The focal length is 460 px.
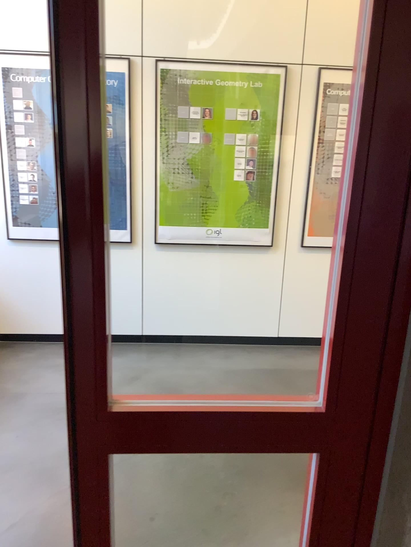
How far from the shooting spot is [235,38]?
3.16 meters

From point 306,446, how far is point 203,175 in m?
2.70

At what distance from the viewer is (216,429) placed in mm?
854

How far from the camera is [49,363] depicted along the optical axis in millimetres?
3285

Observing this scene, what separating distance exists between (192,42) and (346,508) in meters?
3.04

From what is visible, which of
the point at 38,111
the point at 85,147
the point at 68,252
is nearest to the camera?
the point at 85,147

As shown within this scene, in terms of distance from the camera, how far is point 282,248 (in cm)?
356

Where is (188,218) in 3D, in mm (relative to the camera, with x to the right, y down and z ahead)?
(-122, -373, 3418)

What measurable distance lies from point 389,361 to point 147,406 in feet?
1.50

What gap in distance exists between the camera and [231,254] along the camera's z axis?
3.56 m

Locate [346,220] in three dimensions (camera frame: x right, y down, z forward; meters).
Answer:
(0.24, -0.08, 0.78)

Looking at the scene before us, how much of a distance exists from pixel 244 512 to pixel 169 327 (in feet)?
5.96

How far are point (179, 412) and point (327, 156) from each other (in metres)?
2.92

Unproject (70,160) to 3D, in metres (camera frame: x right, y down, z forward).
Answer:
(-0.22, -0.17, 0.74)

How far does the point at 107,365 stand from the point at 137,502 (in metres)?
0.83

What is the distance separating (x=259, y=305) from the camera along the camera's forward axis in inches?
145

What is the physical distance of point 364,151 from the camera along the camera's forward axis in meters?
0.73

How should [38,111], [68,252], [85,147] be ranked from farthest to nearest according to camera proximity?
1. [38,111]
2. [68,252]
3. [85,147]

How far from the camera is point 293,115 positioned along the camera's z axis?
3299mm

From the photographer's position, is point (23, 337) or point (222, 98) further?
point (23, 337)

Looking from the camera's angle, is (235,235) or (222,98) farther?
(235,235)

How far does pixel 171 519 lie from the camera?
198 centimetres
